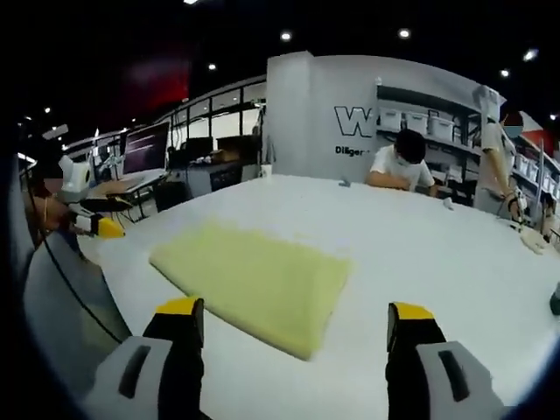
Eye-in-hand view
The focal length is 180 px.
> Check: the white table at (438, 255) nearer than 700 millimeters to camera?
yes
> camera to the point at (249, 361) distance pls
157 millimeters
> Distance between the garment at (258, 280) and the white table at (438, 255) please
425 millimeters
